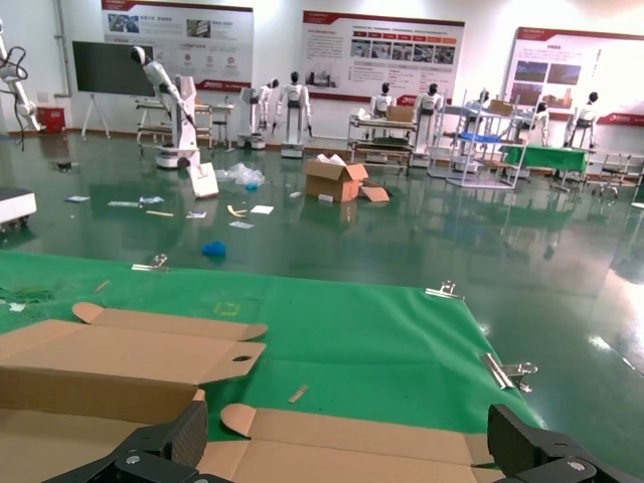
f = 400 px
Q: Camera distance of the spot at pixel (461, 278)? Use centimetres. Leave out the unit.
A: 278.7
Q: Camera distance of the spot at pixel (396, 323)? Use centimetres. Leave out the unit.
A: 67.3
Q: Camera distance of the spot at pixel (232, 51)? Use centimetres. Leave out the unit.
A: 629.1
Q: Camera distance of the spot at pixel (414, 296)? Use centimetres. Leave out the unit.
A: 77.3
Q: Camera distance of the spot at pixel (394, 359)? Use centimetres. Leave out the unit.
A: 57.7
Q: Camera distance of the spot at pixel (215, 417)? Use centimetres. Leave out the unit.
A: 44.3
